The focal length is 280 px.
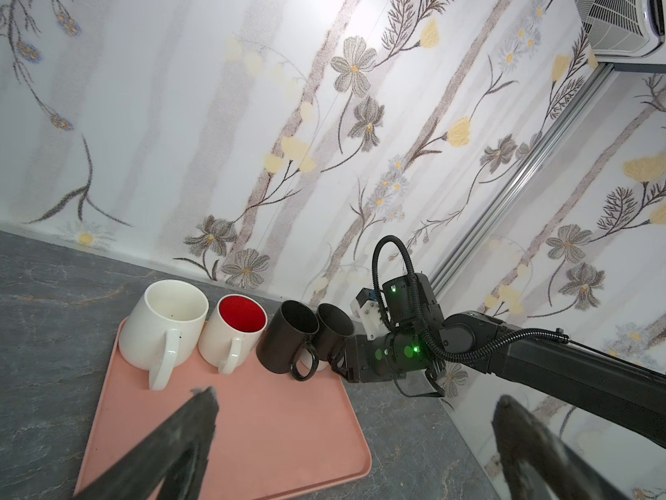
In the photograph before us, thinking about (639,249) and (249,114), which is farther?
(639,249)

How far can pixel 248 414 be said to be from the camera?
425 mm

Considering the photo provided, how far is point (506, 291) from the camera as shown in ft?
2.514

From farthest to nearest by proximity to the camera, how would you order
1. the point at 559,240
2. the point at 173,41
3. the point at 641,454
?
1. the point at 559,240
2. the point at 641,454
3. the point at 173,41

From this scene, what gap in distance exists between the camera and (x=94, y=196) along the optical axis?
515 millimetres

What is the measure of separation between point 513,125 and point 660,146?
314mm

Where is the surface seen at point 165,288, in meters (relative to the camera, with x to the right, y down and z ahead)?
(-0.237, 0.051, 0.420)

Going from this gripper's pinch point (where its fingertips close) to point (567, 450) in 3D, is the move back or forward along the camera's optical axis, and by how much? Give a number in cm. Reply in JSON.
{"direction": "back", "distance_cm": 2.8}

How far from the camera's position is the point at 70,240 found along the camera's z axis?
0.532 meters

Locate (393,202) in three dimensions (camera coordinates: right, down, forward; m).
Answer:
(0.168, -0.121, 0.744)

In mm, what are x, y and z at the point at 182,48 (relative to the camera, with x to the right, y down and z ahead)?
(-234, -296, 456)

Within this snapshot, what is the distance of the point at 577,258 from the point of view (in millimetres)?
656

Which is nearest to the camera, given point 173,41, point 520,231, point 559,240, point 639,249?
point 173,41

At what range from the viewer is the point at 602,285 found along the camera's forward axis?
0.602m

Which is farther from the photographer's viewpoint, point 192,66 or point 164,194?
point 164,194

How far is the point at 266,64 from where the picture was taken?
50.0 centimetres

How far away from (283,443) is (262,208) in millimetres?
417

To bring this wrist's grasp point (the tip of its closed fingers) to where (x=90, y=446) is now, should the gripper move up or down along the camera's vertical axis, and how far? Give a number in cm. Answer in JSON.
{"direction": "down", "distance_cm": 13.8}

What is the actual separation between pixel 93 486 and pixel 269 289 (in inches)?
26.76

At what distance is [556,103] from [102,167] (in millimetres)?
1086

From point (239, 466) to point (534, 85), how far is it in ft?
3.249

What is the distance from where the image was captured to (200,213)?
23.16 inches

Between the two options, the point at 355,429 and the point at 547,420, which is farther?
the point at 547,420

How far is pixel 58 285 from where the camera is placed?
434 mm

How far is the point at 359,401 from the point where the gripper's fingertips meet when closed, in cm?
54.2

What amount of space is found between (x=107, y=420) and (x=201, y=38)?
508 mm

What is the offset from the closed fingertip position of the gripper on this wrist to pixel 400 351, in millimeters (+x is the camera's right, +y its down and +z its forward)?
(92, 86, 304)
